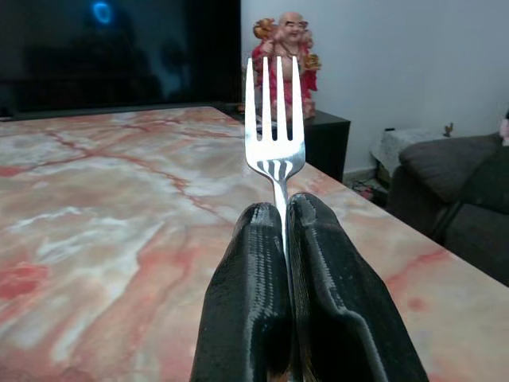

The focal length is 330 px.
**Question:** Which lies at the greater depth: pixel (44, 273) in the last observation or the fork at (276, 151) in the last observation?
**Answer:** pixel (44, 273) in the last observation

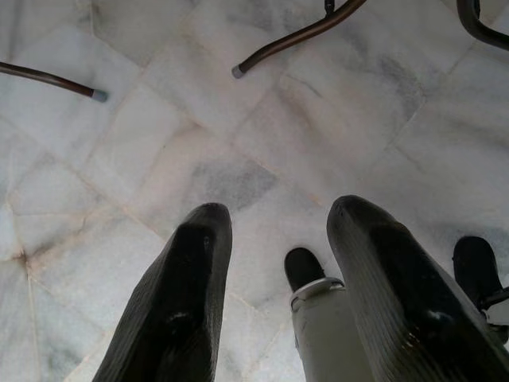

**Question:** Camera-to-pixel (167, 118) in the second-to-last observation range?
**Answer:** 792 mm

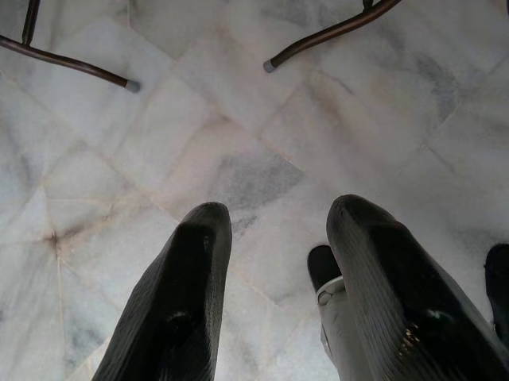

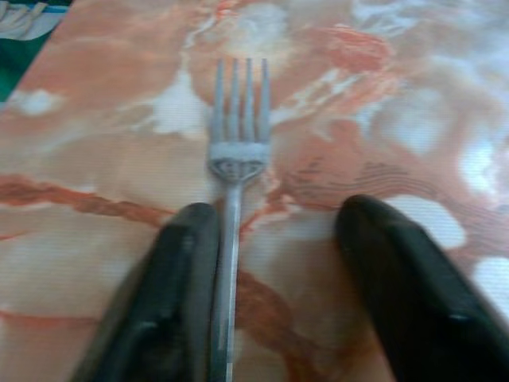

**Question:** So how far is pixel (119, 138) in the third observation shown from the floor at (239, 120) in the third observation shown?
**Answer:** 302 mm

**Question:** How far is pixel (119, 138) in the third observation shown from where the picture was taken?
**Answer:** 788 mm

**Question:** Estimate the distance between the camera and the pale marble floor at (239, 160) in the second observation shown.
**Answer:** 716 mm

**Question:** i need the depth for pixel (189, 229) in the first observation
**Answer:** 324 mm

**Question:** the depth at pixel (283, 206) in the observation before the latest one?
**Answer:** 689 mm

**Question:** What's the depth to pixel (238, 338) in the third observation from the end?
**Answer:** 658 mm

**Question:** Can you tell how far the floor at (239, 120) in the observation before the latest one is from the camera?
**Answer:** 739 mm

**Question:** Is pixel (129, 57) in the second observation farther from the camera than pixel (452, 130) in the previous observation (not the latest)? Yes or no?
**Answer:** yes

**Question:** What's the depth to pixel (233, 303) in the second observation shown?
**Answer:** 669 mm

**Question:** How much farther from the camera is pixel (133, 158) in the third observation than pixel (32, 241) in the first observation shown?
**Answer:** 465 mm

